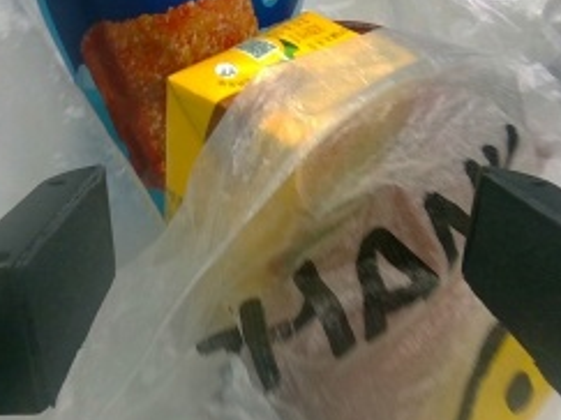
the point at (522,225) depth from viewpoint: 8.8 cm
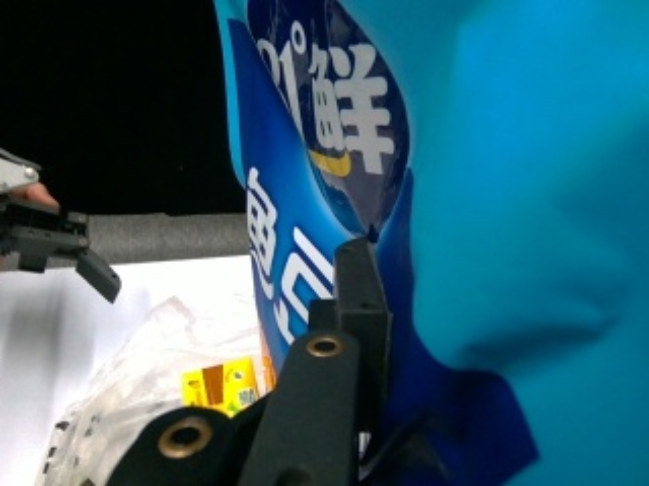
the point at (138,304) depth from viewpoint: 39.9 cm
